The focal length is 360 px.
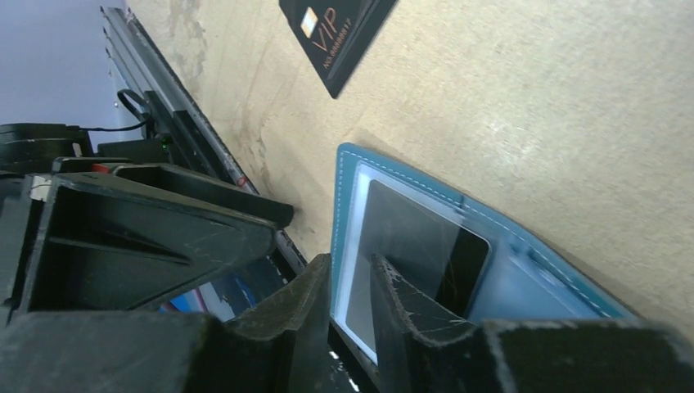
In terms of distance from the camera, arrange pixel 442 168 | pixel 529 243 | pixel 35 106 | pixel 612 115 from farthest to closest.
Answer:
1. pixel 35 106
2. pixel 442 168
3. pixel 529 243
4. pixel 612 115

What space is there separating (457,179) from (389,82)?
0.153 feet

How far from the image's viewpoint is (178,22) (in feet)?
0.967

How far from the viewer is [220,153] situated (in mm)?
291

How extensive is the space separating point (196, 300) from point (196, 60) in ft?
0.856

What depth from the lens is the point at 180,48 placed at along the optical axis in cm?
30.4

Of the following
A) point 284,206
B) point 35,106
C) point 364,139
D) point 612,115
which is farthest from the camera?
point 35,106

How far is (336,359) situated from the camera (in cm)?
21.2

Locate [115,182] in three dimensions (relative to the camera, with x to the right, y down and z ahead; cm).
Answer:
(-9.4, -0.8, 13.9)

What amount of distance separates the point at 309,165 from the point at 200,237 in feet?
0.229

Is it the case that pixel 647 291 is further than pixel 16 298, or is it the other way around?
pixel 16 298

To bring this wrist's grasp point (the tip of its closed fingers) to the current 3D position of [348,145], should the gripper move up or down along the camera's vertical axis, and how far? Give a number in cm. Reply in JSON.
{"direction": "up", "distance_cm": 5.1}

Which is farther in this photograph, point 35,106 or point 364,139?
point 35,106

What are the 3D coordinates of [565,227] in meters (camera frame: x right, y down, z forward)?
(0.060, 0.007, 0.100)

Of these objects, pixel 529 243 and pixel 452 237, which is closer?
pixel 529 243

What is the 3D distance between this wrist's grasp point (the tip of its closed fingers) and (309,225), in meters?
0.064

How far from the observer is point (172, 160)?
12.83 inches

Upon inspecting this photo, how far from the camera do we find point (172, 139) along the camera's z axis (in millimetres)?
333

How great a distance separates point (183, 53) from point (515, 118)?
296mm

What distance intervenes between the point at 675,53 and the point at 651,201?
0.108ft

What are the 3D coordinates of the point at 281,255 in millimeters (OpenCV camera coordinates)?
(-50, 37, 247)

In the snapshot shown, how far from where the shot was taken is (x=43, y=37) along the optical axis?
17.83 inches

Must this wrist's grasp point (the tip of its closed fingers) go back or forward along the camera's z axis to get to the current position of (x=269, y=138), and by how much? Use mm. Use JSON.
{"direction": "forward", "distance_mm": 71}

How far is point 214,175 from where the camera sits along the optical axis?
294 mm

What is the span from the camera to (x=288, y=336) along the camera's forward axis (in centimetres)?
6.3

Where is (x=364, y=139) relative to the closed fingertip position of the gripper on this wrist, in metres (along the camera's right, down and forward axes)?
(0.007, -0.053, 0.007)

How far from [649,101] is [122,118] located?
673 mm
